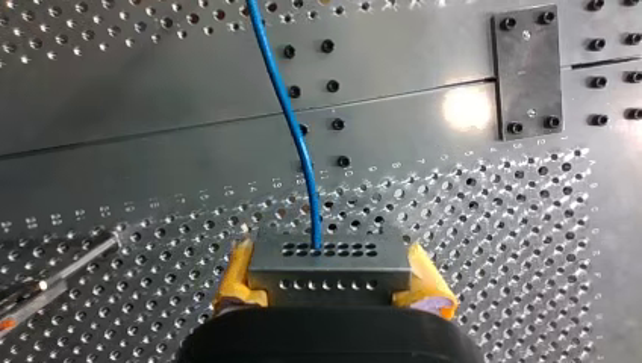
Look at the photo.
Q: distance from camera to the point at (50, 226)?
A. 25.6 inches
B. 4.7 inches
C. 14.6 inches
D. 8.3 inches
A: C
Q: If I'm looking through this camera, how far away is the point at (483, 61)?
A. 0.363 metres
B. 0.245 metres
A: A
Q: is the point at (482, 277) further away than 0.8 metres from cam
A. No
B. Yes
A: A
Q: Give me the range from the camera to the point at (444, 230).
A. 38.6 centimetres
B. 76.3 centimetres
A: A
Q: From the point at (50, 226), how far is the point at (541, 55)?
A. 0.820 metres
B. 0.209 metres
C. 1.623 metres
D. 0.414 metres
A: D
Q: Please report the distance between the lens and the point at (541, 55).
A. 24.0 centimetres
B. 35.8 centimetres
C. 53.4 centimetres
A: B
